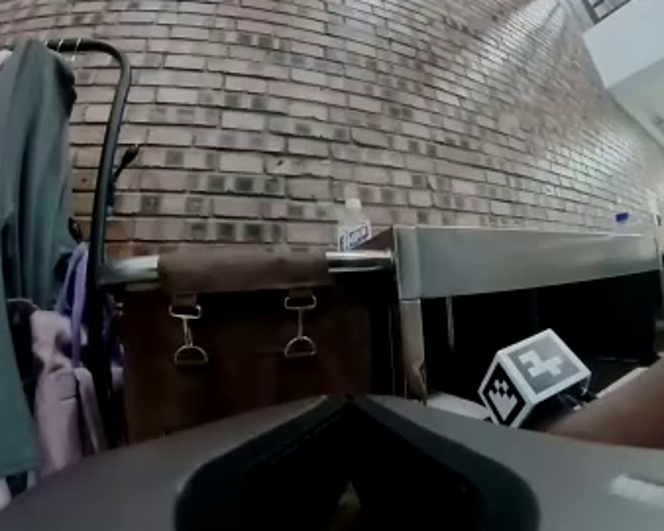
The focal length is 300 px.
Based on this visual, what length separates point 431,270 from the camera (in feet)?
0.987

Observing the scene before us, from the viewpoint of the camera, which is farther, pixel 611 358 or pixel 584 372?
pixel 611 358

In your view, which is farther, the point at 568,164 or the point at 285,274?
the point at 568,164

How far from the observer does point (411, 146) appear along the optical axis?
35.95 inches

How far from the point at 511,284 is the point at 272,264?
0.284m

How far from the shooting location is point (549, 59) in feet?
4.645

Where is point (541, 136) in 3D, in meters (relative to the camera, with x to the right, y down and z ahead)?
(1.055, -0.648, 1.220)

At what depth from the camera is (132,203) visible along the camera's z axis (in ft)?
2.072

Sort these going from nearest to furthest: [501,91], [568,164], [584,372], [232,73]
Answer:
[584,372] < [232,73] < [501,91] < [568,164]

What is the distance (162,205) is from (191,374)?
534 mm

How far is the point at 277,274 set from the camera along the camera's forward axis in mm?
267

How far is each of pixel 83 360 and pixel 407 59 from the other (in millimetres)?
1278

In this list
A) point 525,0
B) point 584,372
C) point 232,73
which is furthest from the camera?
point 525,0

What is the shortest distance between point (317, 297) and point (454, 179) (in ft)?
2.836

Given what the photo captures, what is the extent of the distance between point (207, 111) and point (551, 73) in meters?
2.018

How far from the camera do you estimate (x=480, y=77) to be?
1.106 metres

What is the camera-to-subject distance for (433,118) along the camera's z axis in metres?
0.965

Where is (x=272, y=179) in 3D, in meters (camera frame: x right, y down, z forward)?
(-0.157, -0.221, 0.747)

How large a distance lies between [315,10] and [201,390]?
1.181m

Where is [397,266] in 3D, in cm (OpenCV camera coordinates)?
(6.6, 0.1, 29.3)

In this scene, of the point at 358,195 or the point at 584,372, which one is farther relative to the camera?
the point at 358,195

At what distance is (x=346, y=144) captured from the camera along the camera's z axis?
2.731ft

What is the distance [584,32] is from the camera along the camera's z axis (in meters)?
1.874
